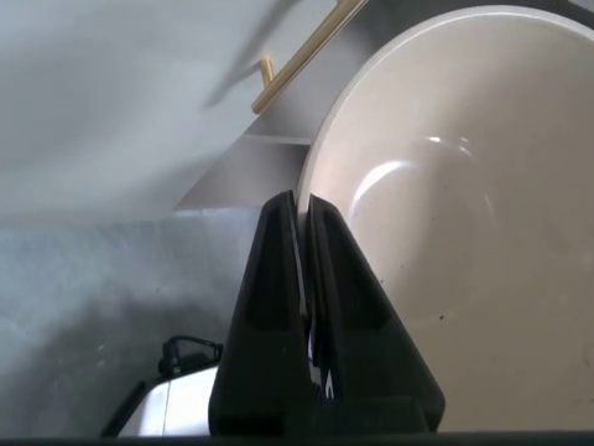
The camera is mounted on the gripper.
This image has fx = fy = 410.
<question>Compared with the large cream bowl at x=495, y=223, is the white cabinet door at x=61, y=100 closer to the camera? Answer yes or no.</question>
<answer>No</answer>
